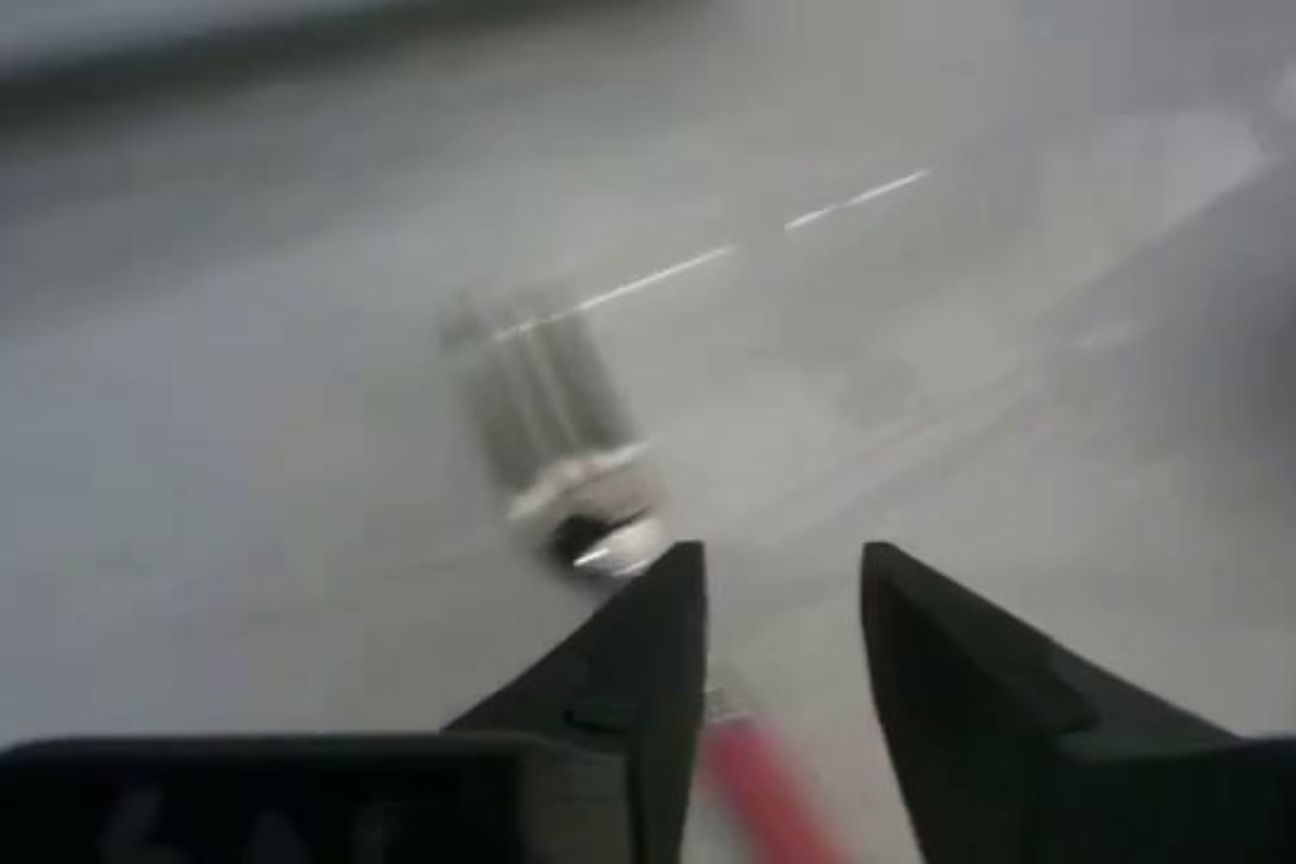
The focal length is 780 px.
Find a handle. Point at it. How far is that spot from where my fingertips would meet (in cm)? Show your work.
Where the fingertips would meet: at (787, 576), depth ~ 11.0 cm
Handle: at (762, 781), depth ~ 15.1 cm
Ahead = object depth - fingertip depth = 15.1 - 11.0 = 4.1 cm
Right of the fingertips ~ -0.1 cm
Down from the fingertips ~ 4.7 cm
Distance = sqrt(ahead**2 + right**2 + down**2) = sqrt(4.1**2 + (-0.1)**2 + 4.7**2) = 6.2 cm
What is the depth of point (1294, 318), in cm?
21.4
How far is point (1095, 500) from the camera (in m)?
0.19
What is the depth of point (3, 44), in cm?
12.5
